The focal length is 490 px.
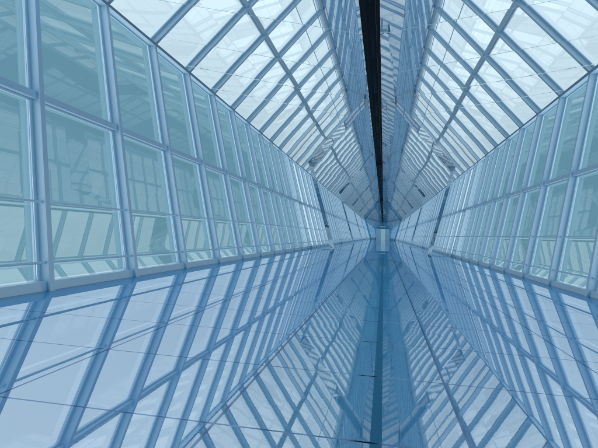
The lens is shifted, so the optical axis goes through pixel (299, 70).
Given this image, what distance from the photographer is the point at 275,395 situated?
238cm

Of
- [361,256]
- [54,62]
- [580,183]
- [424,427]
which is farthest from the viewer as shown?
[54,62]

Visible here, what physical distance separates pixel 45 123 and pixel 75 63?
137 feet

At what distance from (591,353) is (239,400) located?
115 inches

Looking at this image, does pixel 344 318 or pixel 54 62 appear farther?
pixel 54 62

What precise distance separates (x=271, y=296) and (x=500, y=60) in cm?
602

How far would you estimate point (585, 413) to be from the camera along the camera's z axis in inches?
93.2

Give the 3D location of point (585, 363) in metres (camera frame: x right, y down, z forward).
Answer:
(1.97, 2.02, 3.41)

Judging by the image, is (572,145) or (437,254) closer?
(437,254)

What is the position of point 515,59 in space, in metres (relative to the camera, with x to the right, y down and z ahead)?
(4.10, -0.19, 9.33)

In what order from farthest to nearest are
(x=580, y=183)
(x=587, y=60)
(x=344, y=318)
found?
1. (x=580, y=183)
2. (x=587, y=60)
3. (x=344, y=318)

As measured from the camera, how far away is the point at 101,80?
4215cm

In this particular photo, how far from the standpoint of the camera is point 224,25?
8.39 meters

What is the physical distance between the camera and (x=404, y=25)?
23.0 feet

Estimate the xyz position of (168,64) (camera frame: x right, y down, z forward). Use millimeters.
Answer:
(-10536, -456, 39911)

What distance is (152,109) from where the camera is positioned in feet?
122

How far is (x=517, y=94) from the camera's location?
12062 mm

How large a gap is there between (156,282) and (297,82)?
523 centimetres

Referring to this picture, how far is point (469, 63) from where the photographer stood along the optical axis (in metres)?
9.13

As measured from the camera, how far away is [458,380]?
2823mm

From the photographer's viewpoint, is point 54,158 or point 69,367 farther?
point 54,158

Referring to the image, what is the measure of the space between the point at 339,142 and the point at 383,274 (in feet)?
23.8

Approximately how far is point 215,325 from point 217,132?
33.6ft
